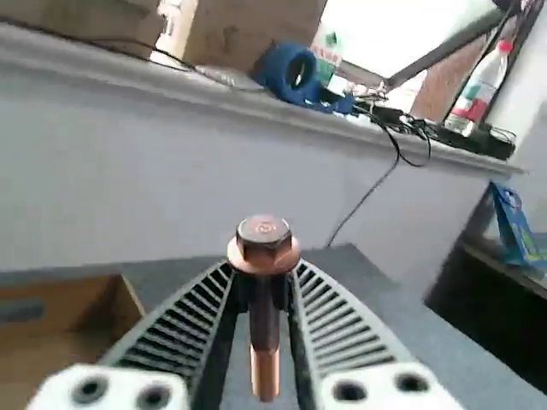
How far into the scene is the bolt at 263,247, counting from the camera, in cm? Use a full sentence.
The depth of the bolt at 263,247 is 11.4 centimetres.

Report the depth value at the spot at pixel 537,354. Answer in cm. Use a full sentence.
The spot at pixel 537,354 sits 127.0 centimetres from the camera.

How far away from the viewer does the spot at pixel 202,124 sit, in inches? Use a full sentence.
From the viewpoint of this photo, the spot at pixel 202,124 is 22.0 inches away.

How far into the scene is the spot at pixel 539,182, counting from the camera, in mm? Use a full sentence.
The camera is separated from the spot at pixel 539,182 by 1277 millimetres.

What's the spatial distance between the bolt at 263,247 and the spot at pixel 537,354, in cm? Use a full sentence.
The 3D distance between the bolt at 263,247 and the spot at pixel 537,354 comes to 152.8 centimetres.

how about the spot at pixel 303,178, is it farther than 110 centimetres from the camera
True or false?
false

